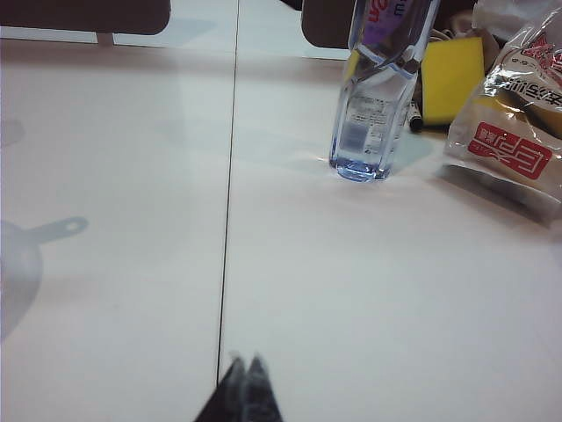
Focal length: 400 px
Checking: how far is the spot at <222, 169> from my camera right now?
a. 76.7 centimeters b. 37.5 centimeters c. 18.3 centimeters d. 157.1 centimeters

b. 37.5 centimeters

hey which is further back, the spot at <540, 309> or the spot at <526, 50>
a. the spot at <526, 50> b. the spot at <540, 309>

a. the spot at <526, 50>

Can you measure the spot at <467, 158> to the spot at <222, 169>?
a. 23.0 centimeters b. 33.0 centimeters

a. 23.0 centimeters

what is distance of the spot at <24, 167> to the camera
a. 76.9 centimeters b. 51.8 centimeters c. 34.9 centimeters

c. 34.9 centimeters

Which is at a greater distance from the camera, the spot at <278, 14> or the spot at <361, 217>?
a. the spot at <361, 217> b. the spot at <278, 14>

b. the spot at <278, 14>

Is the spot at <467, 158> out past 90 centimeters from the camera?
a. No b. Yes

a. No

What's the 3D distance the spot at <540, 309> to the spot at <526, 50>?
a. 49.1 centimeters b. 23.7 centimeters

b. 23.7 centimeters

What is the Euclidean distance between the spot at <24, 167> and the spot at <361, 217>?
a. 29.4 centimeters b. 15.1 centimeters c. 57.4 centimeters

a. 29.4 centimeters

